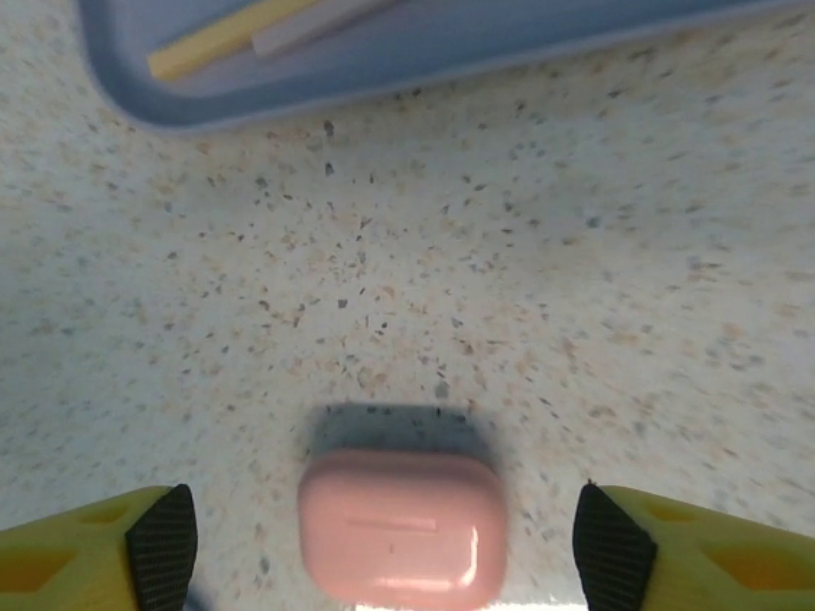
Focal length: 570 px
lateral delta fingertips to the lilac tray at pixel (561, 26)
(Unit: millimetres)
right: 46 millimetres

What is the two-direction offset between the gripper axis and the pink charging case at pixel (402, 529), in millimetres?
right: 6 millimetres, down: 49 millimetres

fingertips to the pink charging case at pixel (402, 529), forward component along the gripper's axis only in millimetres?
41 millimetres

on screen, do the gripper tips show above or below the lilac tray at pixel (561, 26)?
below

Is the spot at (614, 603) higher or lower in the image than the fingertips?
lower

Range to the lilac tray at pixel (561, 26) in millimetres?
145 millimetres

